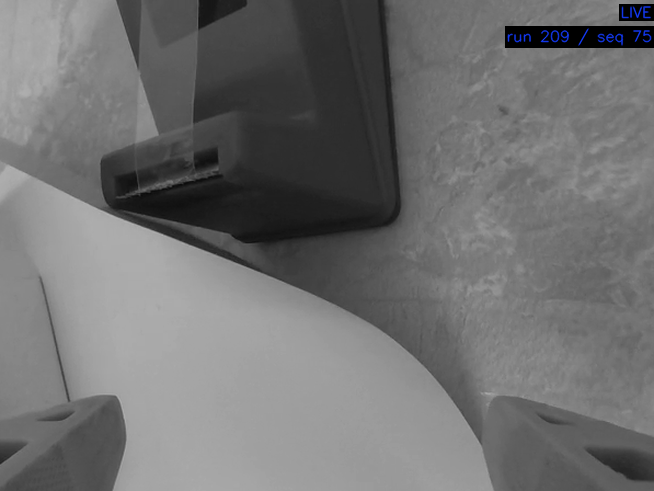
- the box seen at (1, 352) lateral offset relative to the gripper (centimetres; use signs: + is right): -14.3
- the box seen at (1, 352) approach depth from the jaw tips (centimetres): 9.0
